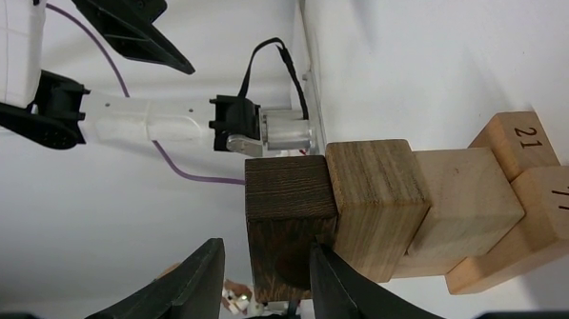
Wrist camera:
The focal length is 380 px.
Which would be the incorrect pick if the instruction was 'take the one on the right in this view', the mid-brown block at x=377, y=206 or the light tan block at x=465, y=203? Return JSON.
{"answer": "the mid-brown block"}

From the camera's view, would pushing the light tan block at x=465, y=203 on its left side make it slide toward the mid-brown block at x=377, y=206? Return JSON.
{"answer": "no"}

